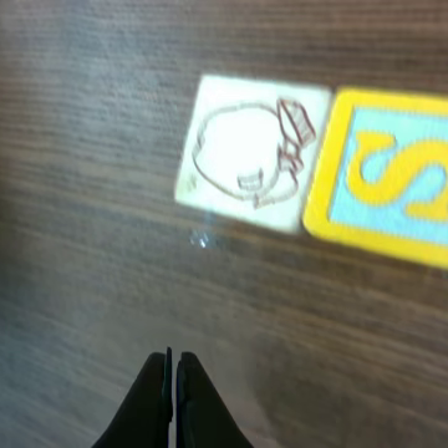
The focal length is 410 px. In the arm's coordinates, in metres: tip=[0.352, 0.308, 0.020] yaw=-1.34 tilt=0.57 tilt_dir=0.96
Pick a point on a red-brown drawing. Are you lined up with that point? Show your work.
Red-brown drawing: pixel (255, 136)
Where the gripper would land: (215, 334)
Offset right in the image ≈ 0.019 m
Offset up in the image ≈ 0.054 m
Image right, in the arm's axes = (cos(yaw), sin(yaw)) = (cos(-1.34), sin(-1.34)) = (0.229, -0.973)
Image up, in the arm's axes = (-sin(yaw), cos(yaw)) = (0.973, 0.229)
Move = offset right × image right + offset up × image up = 0.019 × (0.229, -0.973) + 0.054 × (0.973, 0.229) = (0.057, -0.006) m
New position = tip + move = (0.352, 0.308) + (0.057, -0.006) = (0.409, 0.302) m
Distance to move = √(0.057² + (-0.006)²) = 0.057 m
Lined up (within 0.02 m)? 0.057 ≥ 0.02, so no
